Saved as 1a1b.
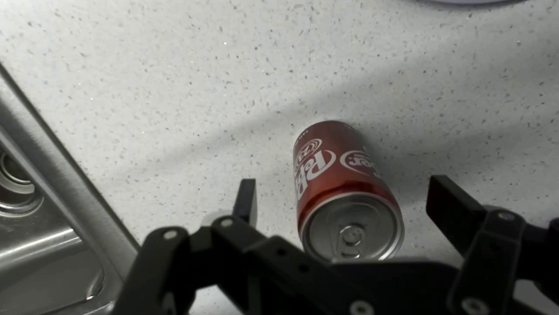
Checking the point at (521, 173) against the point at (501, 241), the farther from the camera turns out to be the point at (521, 173).
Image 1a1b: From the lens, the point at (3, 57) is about 229 mm away.
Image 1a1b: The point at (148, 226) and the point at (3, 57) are 169 mm apart.
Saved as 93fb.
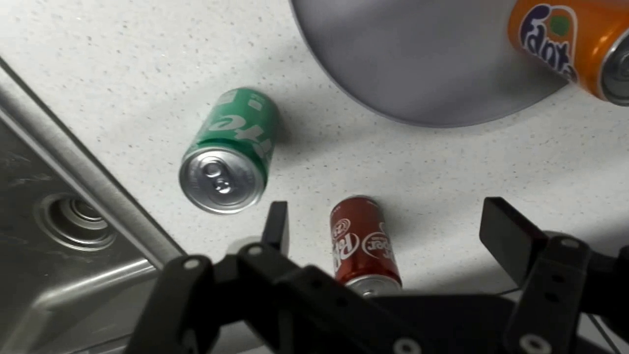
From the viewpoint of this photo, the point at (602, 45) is 191 mm away.
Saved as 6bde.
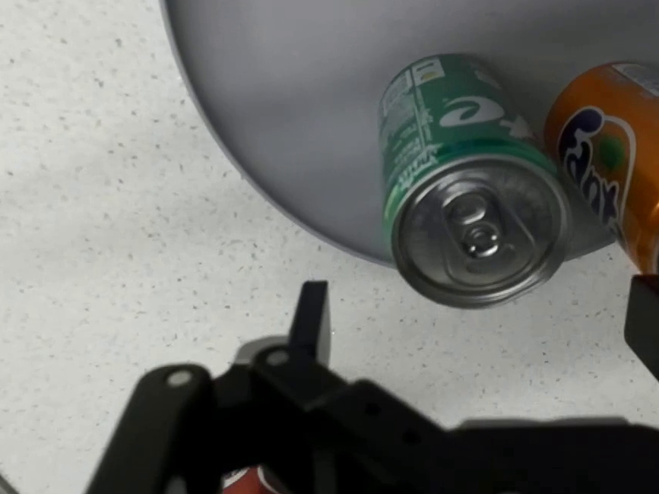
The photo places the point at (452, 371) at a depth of 338 mm.
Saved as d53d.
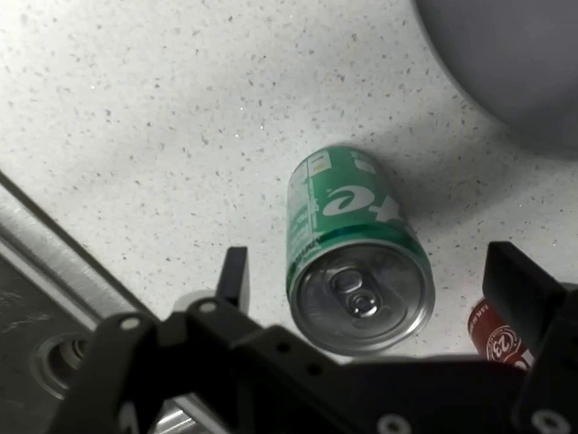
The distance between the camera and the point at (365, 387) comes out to 78 mm.
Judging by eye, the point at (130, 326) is 105 mm from the camera.
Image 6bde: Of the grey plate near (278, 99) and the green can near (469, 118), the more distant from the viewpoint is the grey plate.
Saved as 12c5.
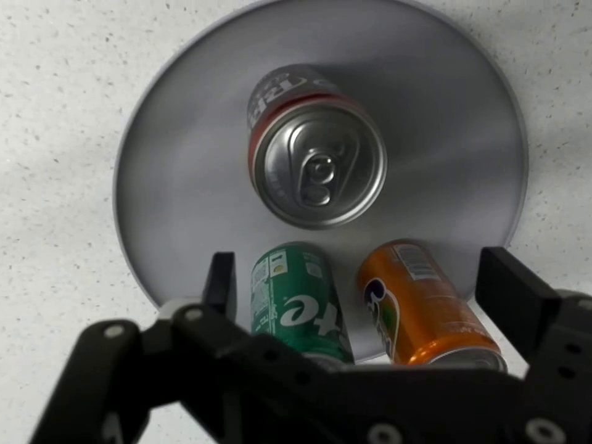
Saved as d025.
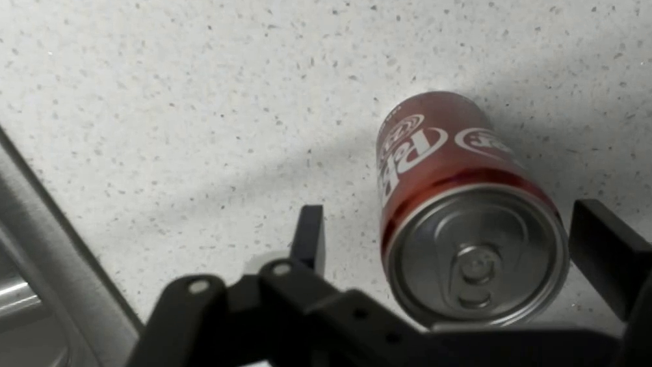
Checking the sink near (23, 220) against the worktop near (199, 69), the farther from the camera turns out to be the sink.
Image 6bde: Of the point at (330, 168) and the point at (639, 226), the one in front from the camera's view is the point at (639, 226).
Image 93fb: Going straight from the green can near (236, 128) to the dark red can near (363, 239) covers 151 mm.
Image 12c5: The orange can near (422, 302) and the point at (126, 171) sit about 191 mm from each other.
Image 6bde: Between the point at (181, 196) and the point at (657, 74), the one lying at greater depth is the point at (181, 196).
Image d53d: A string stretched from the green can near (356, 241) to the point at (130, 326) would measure 81 mm.
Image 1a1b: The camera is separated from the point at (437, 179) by 150 mm.
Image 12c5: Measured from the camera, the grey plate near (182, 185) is 283 mm away.
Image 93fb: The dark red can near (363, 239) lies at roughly 316 mm from the camera.
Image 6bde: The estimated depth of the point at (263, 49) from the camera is 232 mm.
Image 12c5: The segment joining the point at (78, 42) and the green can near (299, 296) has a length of 188 mm.
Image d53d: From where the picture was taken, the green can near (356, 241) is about 154 mm away.
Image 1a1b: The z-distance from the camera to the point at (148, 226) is 294 mm.
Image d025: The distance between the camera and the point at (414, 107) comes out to 204 mm.
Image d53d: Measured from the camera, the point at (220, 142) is 242 mm away.
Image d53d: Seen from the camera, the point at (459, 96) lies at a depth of 233 mm.
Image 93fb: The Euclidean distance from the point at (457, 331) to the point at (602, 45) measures 192 mm.
